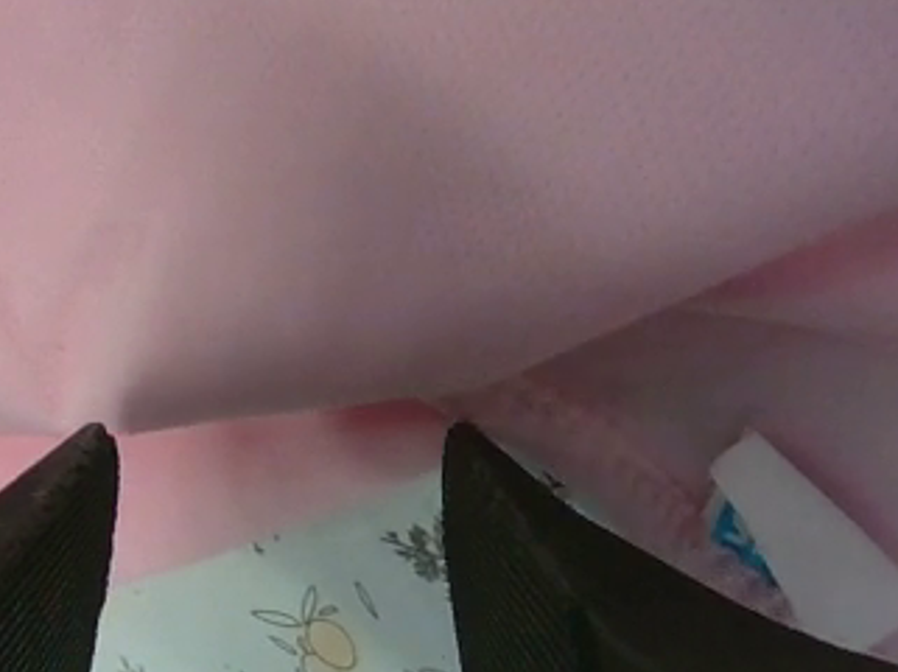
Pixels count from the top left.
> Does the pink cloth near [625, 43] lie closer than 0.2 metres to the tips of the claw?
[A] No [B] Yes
B
